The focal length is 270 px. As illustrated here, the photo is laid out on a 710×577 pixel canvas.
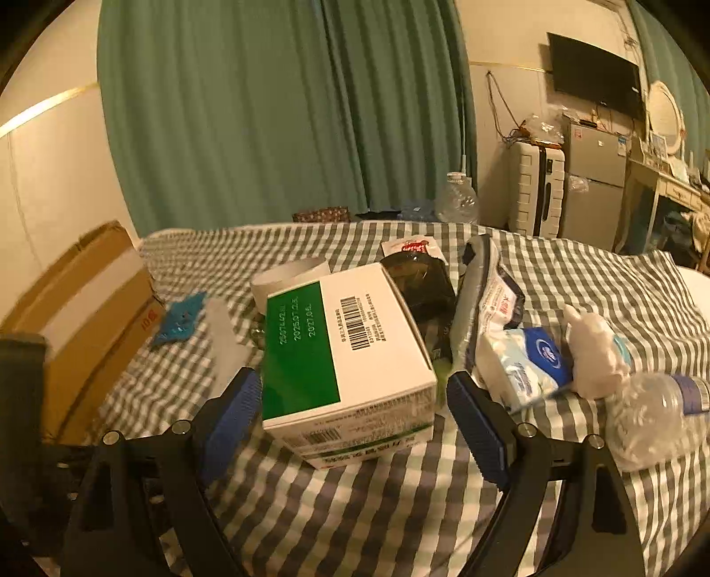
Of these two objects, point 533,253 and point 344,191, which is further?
point 344,191

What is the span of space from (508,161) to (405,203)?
82.7cm

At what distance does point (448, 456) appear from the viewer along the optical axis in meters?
0.133

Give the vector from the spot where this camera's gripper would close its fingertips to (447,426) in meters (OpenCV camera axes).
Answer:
(0.057, 0.044, 0.021)

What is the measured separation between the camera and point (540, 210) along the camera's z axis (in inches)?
44.95

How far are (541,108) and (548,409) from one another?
1824 mm

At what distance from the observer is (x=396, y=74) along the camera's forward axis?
1345 mm

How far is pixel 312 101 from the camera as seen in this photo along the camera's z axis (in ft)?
4.388

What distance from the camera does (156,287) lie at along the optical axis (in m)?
0.370

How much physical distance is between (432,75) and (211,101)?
52.98 inches

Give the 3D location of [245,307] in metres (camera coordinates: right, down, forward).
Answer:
(-0.121, 0.011, 0.286)

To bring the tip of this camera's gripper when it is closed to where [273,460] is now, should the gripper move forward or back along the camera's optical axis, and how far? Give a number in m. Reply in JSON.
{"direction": "forward", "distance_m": 0.022}

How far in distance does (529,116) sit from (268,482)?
1916 millimetres

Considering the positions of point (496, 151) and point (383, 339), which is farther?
point (496, 151)

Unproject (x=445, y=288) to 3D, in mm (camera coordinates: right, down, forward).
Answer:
(71, -7, 207)

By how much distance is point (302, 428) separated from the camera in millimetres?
102

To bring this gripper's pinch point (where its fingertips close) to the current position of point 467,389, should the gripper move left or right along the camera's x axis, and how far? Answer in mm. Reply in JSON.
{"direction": "right", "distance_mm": 38}

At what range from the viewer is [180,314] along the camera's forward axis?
0.289 metres

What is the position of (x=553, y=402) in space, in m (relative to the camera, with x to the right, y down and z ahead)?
(0.132, 0.070, 0.137)

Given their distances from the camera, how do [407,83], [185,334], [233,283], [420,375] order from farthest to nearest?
1. [407,83]
2. [233,283]
3. [185,334]
4. [420,375]

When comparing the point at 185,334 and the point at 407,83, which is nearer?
the point at 185,334

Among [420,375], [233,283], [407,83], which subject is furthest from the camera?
[407,83]

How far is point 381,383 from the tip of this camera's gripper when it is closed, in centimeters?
2.8

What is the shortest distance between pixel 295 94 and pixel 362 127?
1.944 ft

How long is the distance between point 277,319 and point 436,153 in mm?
1834

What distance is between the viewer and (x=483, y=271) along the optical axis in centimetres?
15.2

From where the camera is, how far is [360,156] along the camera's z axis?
177.0cm
